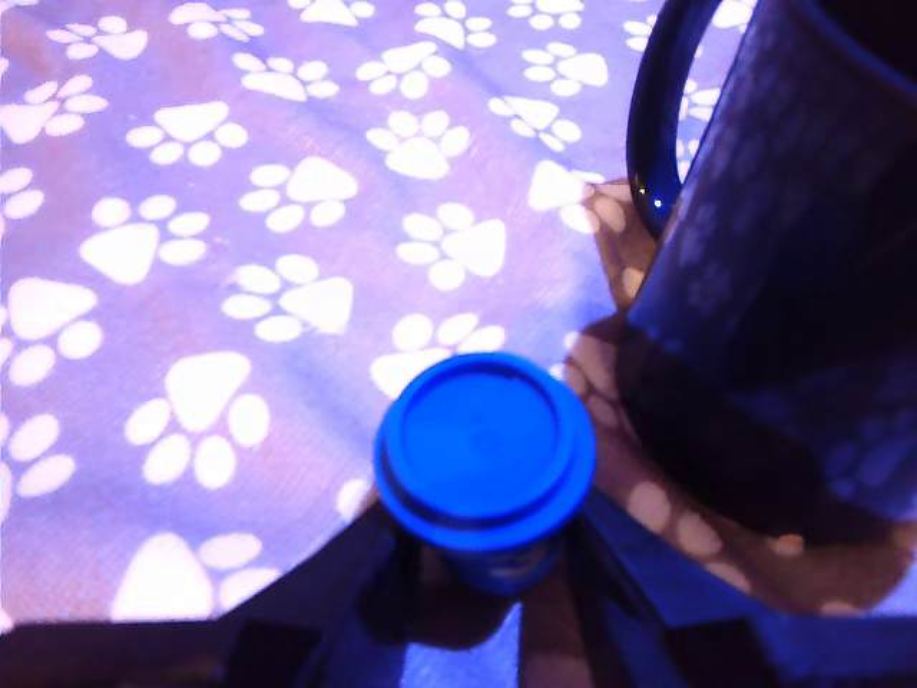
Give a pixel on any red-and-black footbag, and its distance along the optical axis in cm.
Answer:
red-and-black footbag not found
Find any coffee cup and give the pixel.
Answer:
(803, 287)
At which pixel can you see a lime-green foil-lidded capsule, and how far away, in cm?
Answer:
no lime-green foil-lidded capsule in view
